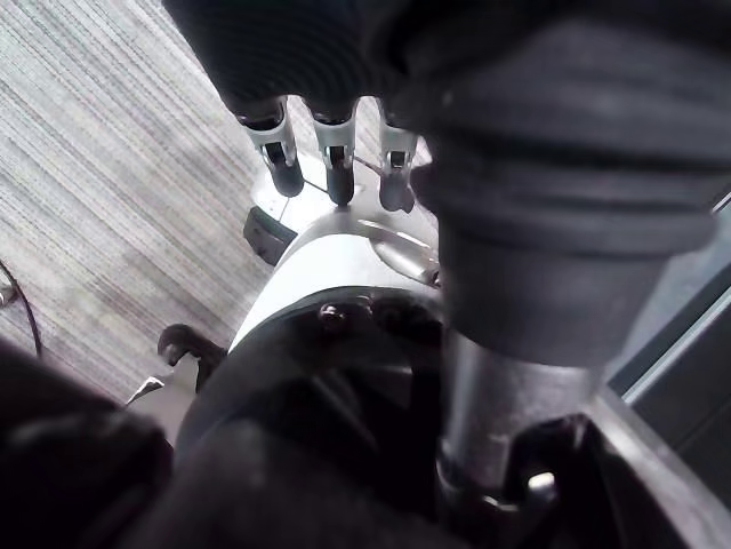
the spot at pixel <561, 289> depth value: 2.4 inches
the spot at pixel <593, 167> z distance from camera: 2.1 inches
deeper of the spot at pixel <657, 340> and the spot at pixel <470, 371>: The spot at pixel <657, 340>
